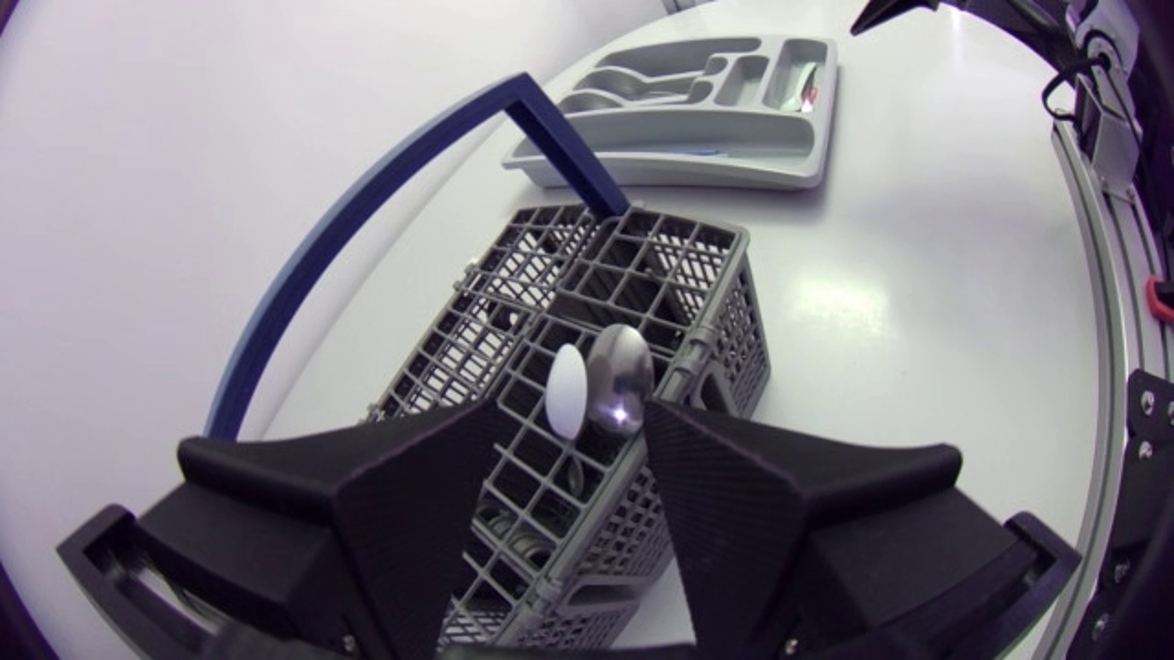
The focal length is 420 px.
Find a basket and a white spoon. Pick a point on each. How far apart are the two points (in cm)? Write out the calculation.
Basket: at (532, 532), depth ≈ 12.8 cm
White spoon: at (567, 389), depth ≈ 12.8 cm
Gap across the image ≈ 5.5 cm
Depth gap = 12.8 - 12.8 = 0.0 cm
Straight-line distance = √(gap across the image² + depth gap²) = √(5.5² + 0.0²) = 5.5 cm
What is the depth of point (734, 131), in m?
0.357
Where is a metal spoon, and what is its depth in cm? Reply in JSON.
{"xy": [617, 363], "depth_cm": 12.4}
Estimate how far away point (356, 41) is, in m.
0.540
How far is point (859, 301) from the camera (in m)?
0.225
